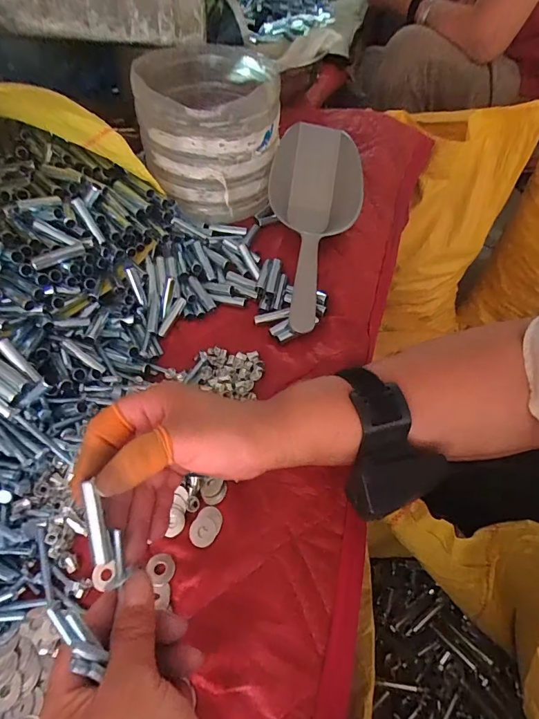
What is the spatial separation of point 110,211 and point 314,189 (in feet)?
0.787

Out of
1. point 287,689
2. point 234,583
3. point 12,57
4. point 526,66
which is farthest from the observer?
point 526,66

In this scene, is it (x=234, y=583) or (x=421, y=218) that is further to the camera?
(x=421, y=218)

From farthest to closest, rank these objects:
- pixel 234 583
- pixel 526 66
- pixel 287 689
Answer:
pixel 526 66 > pixel 234 583 > pixel 287 689

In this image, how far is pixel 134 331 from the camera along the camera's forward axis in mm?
435

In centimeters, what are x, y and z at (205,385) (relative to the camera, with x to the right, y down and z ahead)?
(-5.9, 2.4, 39.0)

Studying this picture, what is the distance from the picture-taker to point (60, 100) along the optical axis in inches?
14.73

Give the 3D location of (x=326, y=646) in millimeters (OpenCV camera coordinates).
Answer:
(38, 193, 283)

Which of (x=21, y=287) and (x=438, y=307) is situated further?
(x=438, y=307)

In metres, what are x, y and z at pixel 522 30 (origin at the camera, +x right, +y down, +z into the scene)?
(0.490, -0.639, 0.816)

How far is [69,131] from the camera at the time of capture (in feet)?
1.379

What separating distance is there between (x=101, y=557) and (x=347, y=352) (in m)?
0.271

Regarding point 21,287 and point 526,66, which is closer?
point 21,287

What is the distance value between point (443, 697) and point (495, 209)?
29.43 inches

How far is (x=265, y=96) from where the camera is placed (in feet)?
1.360

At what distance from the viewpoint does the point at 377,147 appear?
1.982ft

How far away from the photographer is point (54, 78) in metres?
0.674

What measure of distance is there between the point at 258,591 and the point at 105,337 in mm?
276

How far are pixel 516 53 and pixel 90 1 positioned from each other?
31.21 inches

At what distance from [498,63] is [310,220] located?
0.639 m

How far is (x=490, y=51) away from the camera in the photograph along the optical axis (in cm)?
87.5

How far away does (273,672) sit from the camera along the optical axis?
26.6cm

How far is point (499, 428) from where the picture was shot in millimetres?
309
